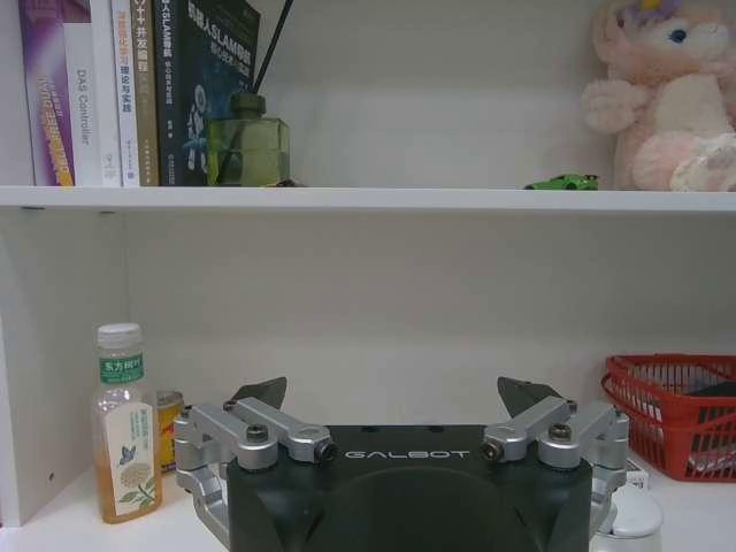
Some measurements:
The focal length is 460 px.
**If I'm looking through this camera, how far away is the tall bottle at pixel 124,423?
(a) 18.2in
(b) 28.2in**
a

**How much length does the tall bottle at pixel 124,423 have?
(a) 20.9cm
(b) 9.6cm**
a

